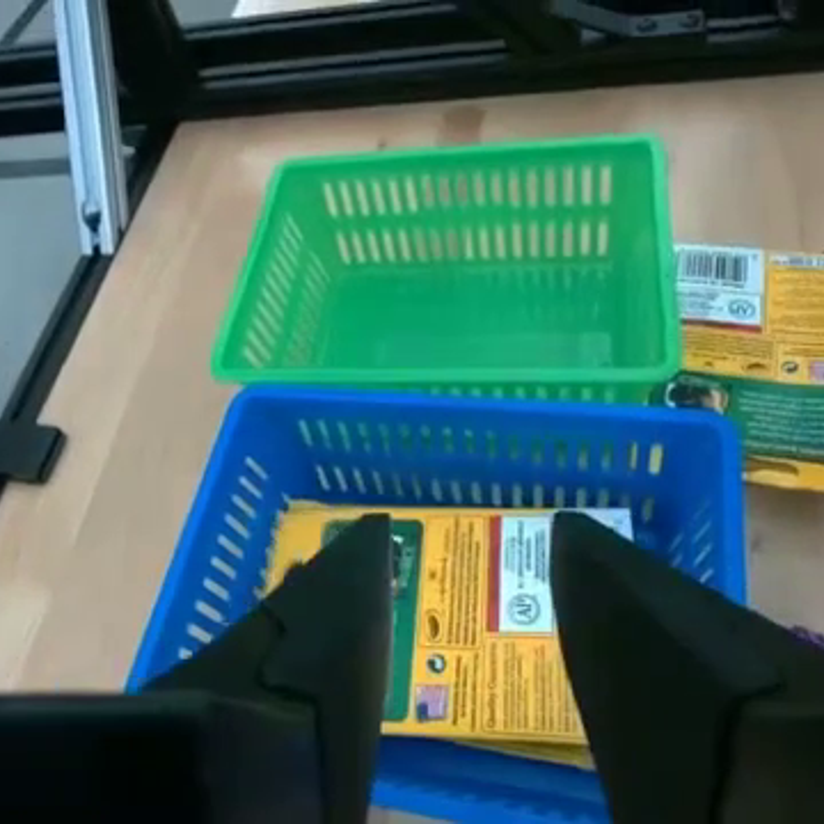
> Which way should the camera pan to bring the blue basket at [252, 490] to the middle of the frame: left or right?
Left
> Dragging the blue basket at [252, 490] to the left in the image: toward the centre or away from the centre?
Away from the centre
